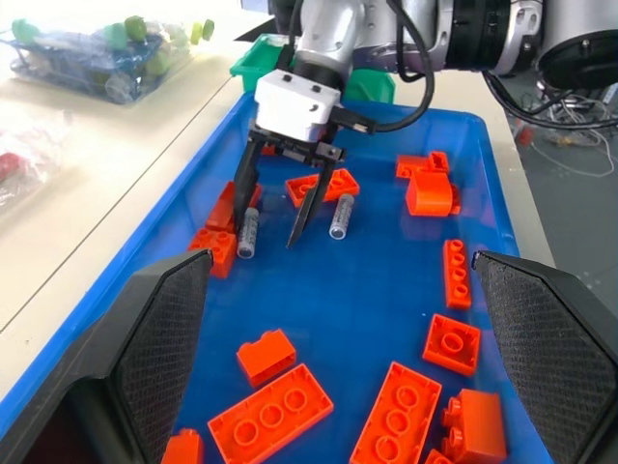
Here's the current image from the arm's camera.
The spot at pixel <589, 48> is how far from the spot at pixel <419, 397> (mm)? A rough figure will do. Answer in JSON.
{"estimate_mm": 249}

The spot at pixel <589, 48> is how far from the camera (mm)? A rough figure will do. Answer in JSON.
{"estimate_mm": 247}

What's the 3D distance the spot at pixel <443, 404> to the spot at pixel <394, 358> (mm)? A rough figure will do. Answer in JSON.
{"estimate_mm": 38}

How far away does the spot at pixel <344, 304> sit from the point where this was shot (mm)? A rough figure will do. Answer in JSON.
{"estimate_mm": 268}

